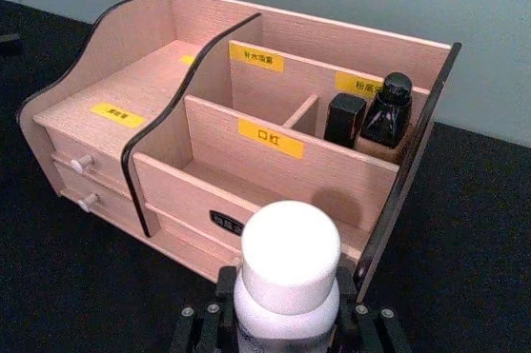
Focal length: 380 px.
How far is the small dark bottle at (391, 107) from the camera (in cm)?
21.9
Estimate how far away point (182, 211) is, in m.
0.256
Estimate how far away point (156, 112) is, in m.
0.297
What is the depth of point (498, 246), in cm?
30.0
